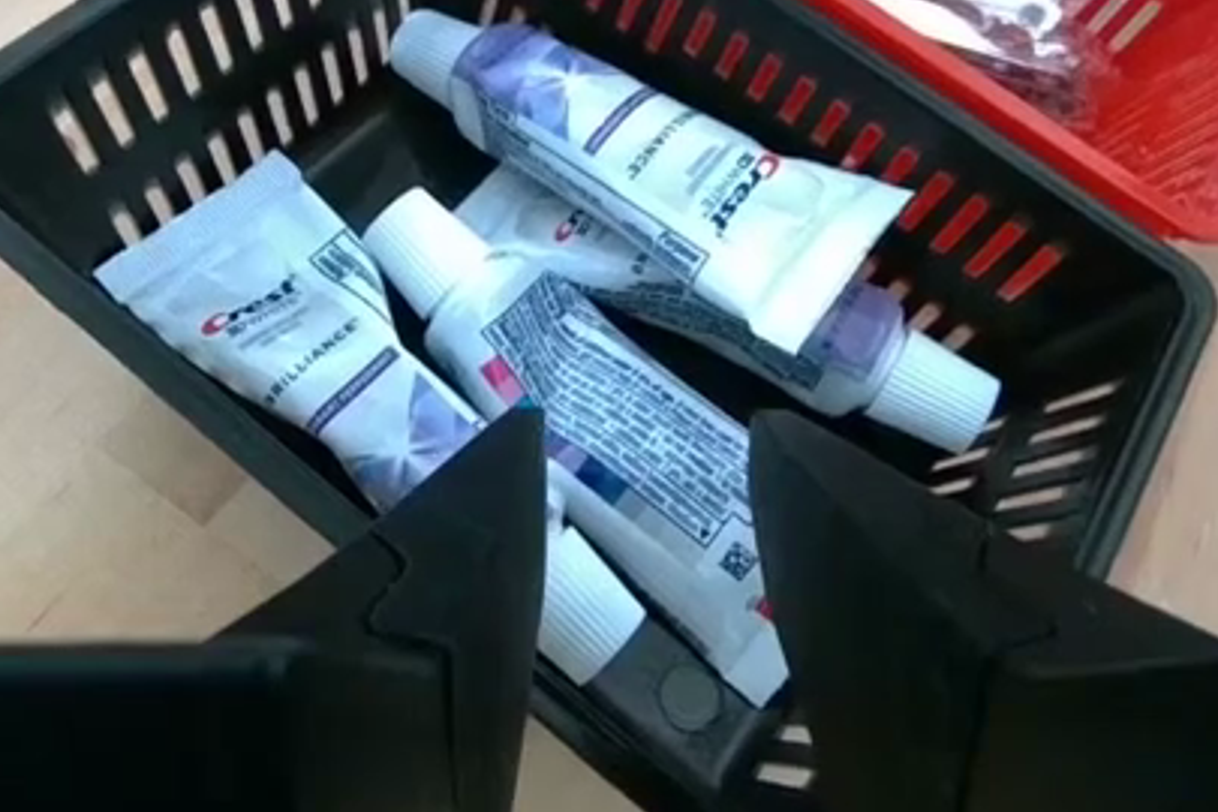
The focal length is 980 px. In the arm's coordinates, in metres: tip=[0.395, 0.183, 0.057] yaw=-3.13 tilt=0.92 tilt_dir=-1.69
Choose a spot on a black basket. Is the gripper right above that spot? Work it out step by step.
Black basket: pixel (46, 148)
Where the gripper would land: (585, 572)
Error right in the picture ≈ -0.081 m
Error up in the picture ≈ 0.047 m
Picture right, in the arm's axes = (cos(yaw), sin(yaw)) = (cos(-3.13), sin(-3.13)) = (-1.000, -0.012)
Picture up, in the arm's axes = (-sin(yaw), cos(yaw)) = (0.012, -1.000)
Move = error right * picture right + error up * picture up = -0.081 * (-1.000, -0.012) + 0.047 * (0.012, -1.000) = (0.082, -0.046) m
Goal = tip + move = (0.395, 0.183) + (0.082, -0.046) = (0.477, 0.137) m
Length of the move = sqrt(0.082^2 + (-0.046)^2) = 0.094 m
Lined up (within 0.02 m)? 0.094 >= 0.02, so no
